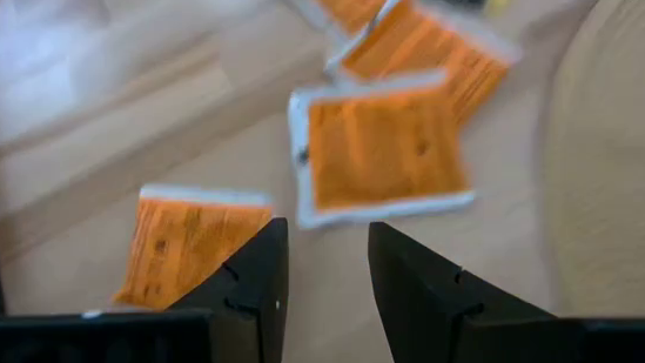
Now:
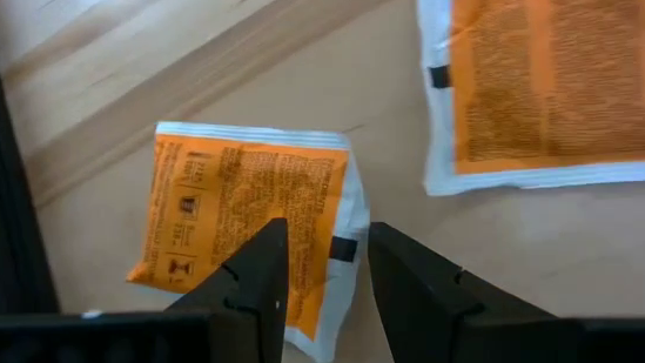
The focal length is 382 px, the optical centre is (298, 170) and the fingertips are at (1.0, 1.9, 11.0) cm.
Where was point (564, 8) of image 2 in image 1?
[363, 122]
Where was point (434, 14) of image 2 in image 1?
[298, 124]
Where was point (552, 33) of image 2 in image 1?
[359, 134]
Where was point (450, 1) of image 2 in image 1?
[306, 117]
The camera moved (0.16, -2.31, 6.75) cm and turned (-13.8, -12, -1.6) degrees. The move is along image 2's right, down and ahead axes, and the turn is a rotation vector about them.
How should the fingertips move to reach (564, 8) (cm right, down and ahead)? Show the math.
Match in image 1: (363, 122)
Lens distortion: small
Without the rotation = (363, 122) rotated by (13.8, 12, 1.6) degrees = (460, 20)
Disparity in x = 460 − 564 = -104 px
Pixels from centre = 460 − 298 = 162 px
Depth = (focal length × move right − pixels from centre × move ahead) ÷ disparity = (382 × 0.16 − 162 × 6.75) ÷ (-104) = (61.12 − 1093.5) ÷ (-104) = -1032.38 ÷ (-104) = 9.9 cm
Right of the camera = (x − centre x) × depth ÷ focal length = (564 − 298) × 9.9 ÷ 382 = 6.9 cm
Down from the camera = (y − centre y) × depth ÷ focal length = (8 − 170) × 9.9 ÷ 382 = -4.2 cm
From the fingertips = (right, down, depth) − fingertips = (6.9, -4.2, 9.9) − (1.0, 1.9, 11.0) = (5.9, -6.1, -1.1) cm
Would closing now pinch that exact spot? no
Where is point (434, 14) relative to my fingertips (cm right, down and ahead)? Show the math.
Match in image 1: (298, 124)
Lens distortion: small
Without the rotation = (298, 124) rotated by (13.8, 12, 1.6) degrees = (385, 24)
Disparity in x = 385 − 434 = -49 px
Pixels from centre = 385 − 298 = 87 px
Depth = (focal length × move right − pixels from centre × move ahead) ÷ disparity = (382 × 0.16 − 87 × 6.75) ÷ (-49) = (61.12 − 587.25) ÷ (-49) = -526.13 ÷ (-49) = 10.7 cm
Right of the camera = (x − centre x) × depth ÷ focal length = (434 − 298) × 10.7 ÷ 382 = 3.8 cm
Down from the camera = (y − centre y) × depth ÷ focal length = (14 − 170) × 10.7 ÷ 382 = -4.4 cm
From the fingertips = (right, down, depth) − fingertips = (3.8, -4.4, 10.7) − (1.0, 1.9, 11.0) = (2.8, -6.3, -0.3) cm
Would closing now pinch that exact spot? no
